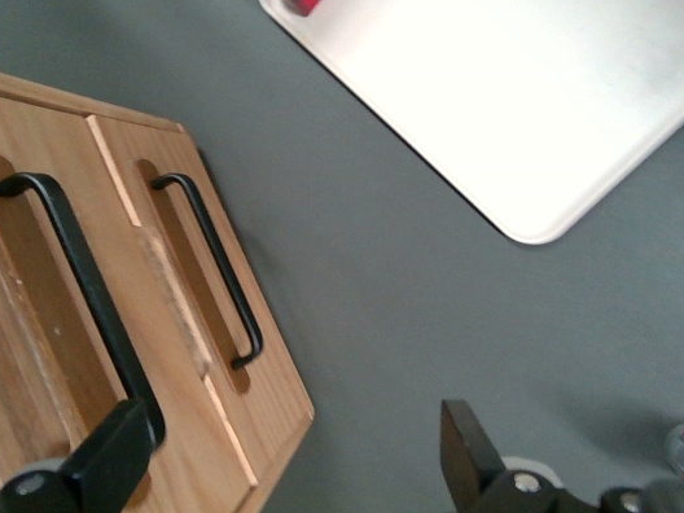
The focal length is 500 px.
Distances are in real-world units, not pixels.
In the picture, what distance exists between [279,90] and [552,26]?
0.259m

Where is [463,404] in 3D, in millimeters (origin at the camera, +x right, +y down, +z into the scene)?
(33, 40, 138)

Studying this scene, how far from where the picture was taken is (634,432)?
47.9cm

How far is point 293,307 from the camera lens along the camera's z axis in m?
0.530

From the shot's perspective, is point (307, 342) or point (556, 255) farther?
point (307, 342)

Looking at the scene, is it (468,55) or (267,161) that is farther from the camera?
(267,161)

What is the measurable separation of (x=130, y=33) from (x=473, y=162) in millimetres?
388

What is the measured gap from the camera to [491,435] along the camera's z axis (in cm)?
50.7

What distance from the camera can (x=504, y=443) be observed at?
50.5 centimetres

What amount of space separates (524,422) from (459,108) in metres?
0.310

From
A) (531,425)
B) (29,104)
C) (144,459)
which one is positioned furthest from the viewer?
(531,425)

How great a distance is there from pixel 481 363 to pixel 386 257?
0.455 feet

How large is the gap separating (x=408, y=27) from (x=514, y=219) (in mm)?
206

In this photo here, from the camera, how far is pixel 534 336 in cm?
48.4

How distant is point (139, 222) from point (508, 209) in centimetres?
32.4

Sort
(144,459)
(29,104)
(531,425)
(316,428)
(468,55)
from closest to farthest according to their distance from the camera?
1. (144,459)
2. (29,104)
3. (468,55)
4. (531,425)
5. (316,428)

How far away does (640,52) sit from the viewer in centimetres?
42.9

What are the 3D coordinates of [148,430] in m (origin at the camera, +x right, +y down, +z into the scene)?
(-0.056, 0.050, 0.142)

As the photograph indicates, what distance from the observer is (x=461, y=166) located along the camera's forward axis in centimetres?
47.2

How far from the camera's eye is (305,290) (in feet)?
1.719

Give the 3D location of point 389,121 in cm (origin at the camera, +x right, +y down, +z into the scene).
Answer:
(4.5, -13.0, 47.6)

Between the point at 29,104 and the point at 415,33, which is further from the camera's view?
the point at 415,33

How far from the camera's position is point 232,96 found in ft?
1.667
